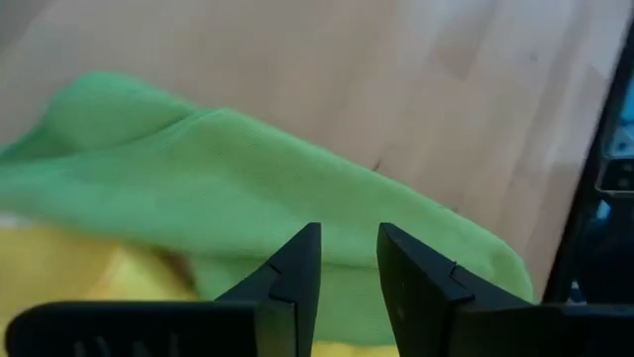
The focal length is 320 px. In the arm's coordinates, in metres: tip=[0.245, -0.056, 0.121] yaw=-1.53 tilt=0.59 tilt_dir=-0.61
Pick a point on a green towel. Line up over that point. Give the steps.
Green towel: at (248, 198)
Spot straight below the gripper: (275, 228)
Gap right in the image ≈ -0.017 m
Gap up in the image ≈ 0.020 m
Image right, in the arm's axes = (cos(yaw), sin(yaw)) = (cos(-1.53), sin(-1.53)) = (0.041, -0.999)
Image up, in the arm's axes = (-sin(yaw), cos(yaw)) = (0.999, 0.041)
Move = gap right × image right + gap up × image up = -0.017 × (0.041, -0.999) + 0.020 × (0.999, 0.041) = (0.019, 0.018) m
Target = tip + move = (0.245, -0.056) + (0.019, 0.018) = (0.264, -0.038) m
Length of the move = √(0.019² + 0.018²) = 0.026 m
Lined up before moving (within 0.02 m)? 0.026 ≥ 0.02, so no
